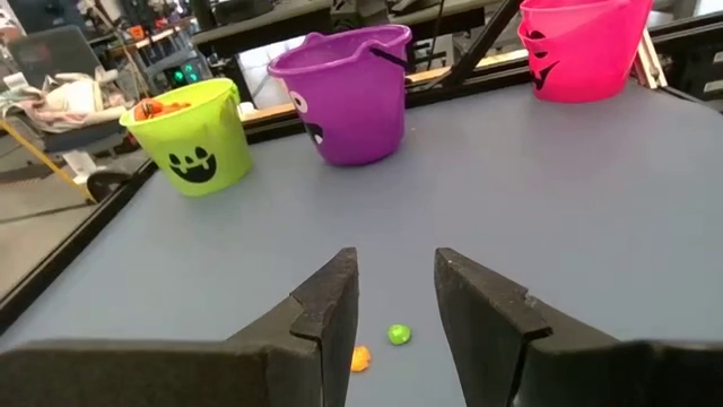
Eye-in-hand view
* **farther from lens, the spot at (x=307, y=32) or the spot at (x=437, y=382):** the spot at (x=307, y=32)
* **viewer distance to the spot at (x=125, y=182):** 54.7 centimetres
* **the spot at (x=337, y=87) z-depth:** 37.1 centimetres
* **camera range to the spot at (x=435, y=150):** 44.2 centimetres
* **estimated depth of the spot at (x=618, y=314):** 22.1 centimetres
